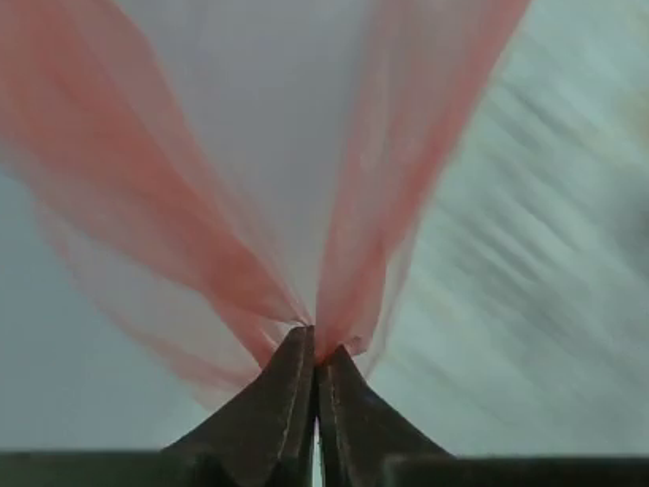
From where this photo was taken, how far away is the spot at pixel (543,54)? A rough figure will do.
Approximately 45 centimetres
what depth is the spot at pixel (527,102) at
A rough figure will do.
Approximately 45 centimetres
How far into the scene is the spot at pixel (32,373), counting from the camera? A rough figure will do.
Approximately 40 centimetres
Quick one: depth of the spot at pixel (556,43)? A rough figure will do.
Approximately 45 centimetres
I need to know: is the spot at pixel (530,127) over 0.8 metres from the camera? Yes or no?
No
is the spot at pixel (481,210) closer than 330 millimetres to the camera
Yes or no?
No
